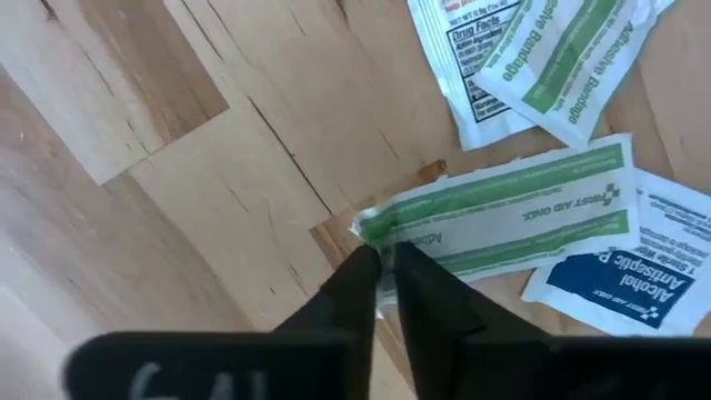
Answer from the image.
Prompt: Tell me the distance from the viewpoint to pixel (72, 47).
Response: ~70 millimetres

Prompt: Straight-line distance, pixel (144, 66) to pixel (232, 318)?
Response: ~63 millimetres

Prompt: Between pixel (232, 318) and pixel (144, 66), which is further from where the shot was taken?
Response: Pixel (232, 318)

Prompt: nearer the camera? pixel (248, 73) or pixel (614, 255)
Response: Pixel (248, 73)

Prompt: camera to pixel (71, 32) distance pls
Response: ~69 millimetres

Prompt: How far from the camera would you say pixel (334, 123) is?
Response: ~79 millimetres

Prompt: Could you work out the distance between pixel (334, 123) and pixel (248, 73)?
Response: ~21 millimetres

